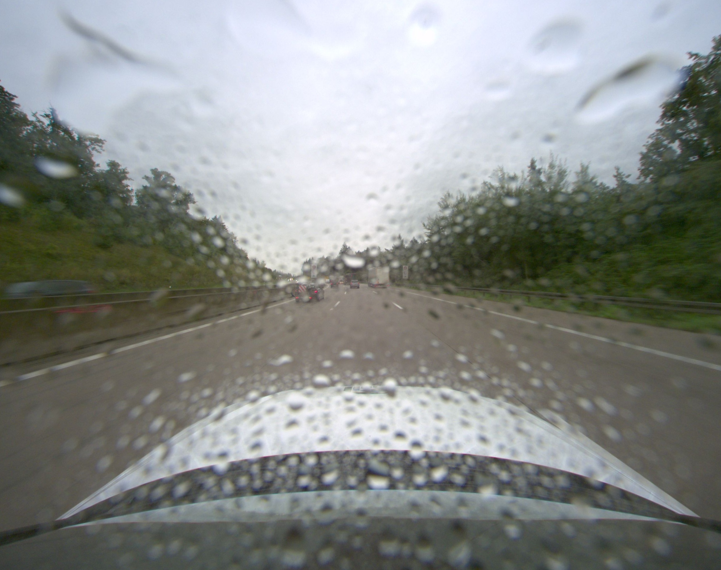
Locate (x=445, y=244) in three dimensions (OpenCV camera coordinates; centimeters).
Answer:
(1272, -596, 4168)

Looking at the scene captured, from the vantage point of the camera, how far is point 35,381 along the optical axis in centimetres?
460

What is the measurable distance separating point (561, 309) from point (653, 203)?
960 cm

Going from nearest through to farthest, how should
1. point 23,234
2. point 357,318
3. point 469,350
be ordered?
1. point 469,350
2. point 357,318
3. point 23,234

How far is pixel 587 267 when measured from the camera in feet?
60.7

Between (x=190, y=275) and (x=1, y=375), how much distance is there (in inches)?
2224

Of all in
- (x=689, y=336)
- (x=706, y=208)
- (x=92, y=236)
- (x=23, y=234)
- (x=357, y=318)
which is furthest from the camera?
(x=92, y=236)

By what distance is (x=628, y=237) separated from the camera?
16.9 metres

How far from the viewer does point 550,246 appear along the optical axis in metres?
25.1

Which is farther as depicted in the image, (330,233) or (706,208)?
(330,233)

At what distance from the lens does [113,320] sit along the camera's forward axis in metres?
7.85

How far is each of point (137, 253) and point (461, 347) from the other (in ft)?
190

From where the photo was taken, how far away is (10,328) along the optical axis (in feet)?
18.3

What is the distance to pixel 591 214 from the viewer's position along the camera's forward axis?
809 inches

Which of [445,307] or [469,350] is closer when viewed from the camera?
[469,350]

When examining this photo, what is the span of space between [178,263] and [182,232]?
45.9 ft

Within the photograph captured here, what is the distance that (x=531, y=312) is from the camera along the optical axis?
41.0ft

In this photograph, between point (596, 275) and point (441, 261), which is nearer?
point (596, 275)

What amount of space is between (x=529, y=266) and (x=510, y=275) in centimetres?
177

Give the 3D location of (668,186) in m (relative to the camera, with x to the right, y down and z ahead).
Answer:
(16.71, -5.28, 14.95)

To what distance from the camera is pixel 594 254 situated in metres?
19.6

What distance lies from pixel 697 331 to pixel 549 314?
4.21 meters

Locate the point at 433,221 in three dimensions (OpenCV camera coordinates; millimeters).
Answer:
(12680, -10828, 47989)
